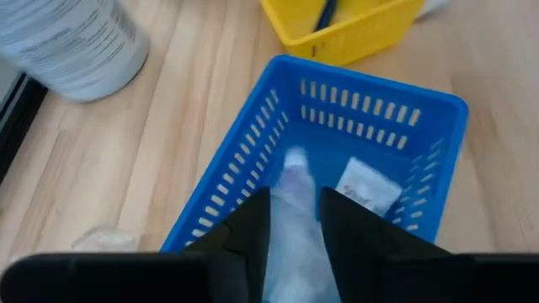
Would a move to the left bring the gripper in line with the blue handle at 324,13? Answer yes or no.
no

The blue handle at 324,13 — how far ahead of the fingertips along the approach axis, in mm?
roughly 173mm

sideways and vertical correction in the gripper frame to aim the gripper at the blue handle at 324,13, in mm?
right: 36mm, up: 91mm

